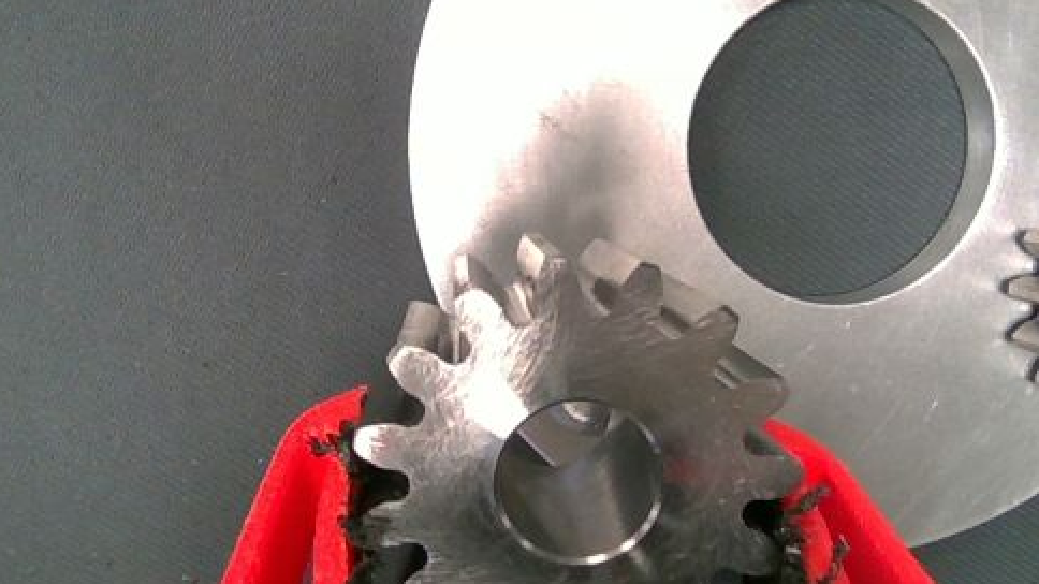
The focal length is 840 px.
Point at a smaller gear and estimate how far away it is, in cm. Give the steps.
Pixel: (589, 454)
Edges: (424, 406), (773, 556)
Apparent size = √((773 - 424)² + (556 - 406)²) = 380 px
True size ≈ 3.6 cm
Depth = focal length × true size / apparent size = 840 × 3.6 / 380 = 8.0 cm
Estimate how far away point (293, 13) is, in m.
0.134
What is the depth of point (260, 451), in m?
0.142
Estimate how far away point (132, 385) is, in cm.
14.0
